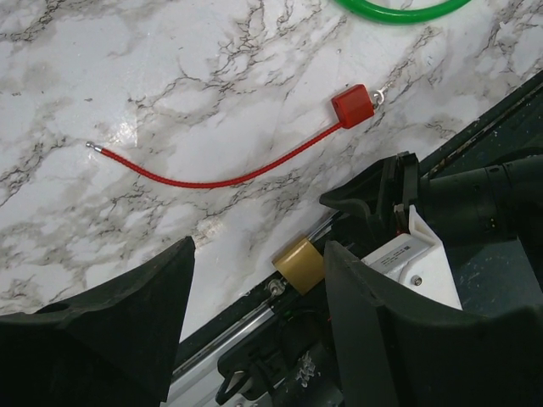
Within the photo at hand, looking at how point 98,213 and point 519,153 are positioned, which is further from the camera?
point 519,153

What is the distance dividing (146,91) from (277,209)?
0.166 metres

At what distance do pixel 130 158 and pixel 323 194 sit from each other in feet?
0.626

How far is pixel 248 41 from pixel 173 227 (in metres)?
0.189

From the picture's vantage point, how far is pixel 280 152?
0.333 metres

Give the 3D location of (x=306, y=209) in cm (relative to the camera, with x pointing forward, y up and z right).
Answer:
(35.3, -0.2, 3.5)

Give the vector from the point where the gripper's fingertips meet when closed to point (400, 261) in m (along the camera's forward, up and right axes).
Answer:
(0.038, -0.012, 0.078)

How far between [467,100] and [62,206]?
1.415ft

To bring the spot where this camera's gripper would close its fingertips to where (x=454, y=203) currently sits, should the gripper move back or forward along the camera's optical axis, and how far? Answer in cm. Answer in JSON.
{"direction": "forward", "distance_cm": 8.7}

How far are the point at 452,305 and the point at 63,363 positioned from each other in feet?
0.644

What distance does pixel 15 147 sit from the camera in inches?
10.98

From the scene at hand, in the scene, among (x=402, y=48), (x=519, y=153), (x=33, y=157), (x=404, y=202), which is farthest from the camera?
(x=519, y=153)

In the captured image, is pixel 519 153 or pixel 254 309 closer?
pixel 254 309

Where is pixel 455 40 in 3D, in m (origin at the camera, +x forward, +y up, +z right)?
(0.348, 0.177, 0.192)

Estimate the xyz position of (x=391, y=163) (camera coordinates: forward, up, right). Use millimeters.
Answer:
(288, 39, 102)

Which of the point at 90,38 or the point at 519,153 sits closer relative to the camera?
the point at 90,38

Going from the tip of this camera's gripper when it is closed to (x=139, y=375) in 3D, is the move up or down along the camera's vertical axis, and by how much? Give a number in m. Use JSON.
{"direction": "down", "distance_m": 0.027}

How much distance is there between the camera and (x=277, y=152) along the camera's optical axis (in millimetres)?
332

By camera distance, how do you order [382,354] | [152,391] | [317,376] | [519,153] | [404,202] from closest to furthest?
[382,354] < [152,391] < [404,202] < [317,376] < [519,153]

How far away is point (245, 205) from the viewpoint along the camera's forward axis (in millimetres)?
337

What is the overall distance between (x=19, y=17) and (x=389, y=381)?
349mm

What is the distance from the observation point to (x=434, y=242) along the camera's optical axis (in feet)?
0.615

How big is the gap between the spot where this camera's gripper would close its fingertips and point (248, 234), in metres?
0.197

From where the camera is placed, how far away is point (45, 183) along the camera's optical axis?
0.290 m

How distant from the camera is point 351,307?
10.0 centimetres

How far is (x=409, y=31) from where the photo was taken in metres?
0.335

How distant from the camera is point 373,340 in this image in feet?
0.258
